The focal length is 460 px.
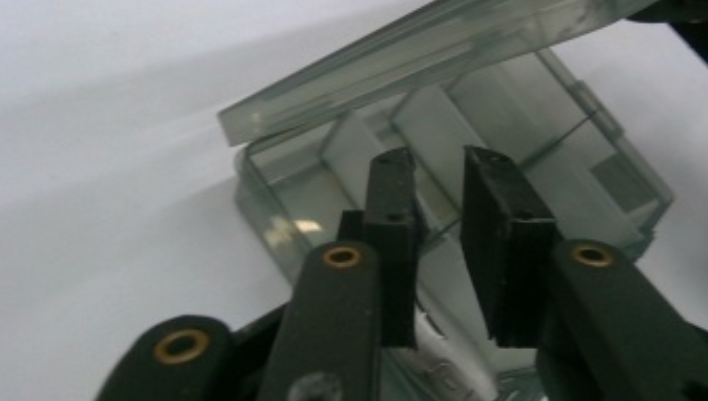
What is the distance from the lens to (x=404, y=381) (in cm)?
14.7

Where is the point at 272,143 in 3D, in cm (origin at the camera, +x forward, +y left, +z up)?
(17.2, 3.0, 2.1)

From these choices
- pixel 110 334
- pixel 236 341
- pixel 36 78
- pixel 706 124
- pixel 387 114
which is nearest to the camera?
pixel 236 341

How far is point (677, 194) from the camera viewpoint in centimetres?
31.0

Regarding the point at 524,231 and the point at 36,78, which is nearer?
the point at 524,231

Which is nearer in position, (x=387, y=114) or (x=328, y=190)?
(x=328, y=190)

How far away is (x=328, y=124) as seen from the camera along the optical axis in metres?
0.198

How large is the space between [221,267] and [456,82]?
0.162 meters

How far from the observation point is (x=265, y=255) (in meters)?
0.191

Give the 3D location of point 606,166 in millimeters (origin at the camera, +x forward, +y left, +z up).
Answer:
(256, -148, 20)

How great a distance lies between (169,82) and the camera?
208 millimetres

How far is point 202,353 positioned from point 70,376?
12.1 cm

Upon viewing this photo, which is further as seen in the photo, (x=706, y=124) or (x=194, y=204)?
(x=706, y=124)

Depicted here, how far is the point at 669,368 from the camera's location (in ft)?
0.156

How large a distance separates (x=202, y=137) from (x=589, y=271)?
0.175 meters

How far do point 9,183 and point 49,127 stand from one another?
26 mm

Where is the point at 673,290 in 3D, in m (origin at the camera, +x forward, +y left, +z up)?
(0.267, -0.196, -0.056)

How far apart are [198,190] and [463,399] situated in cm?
12.9

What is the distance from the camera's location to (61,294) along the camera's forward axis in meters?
0.161

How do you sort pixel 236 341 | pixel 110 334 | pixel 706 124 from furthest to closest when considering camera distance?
pixel 706 124 > pixel 110 334 > pixel 236 341

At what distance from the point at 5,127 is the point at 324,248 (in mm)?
163

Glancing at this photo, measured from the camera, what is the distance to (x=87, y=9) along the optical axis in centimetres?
21.0

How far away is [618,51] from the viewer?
0.365 metres
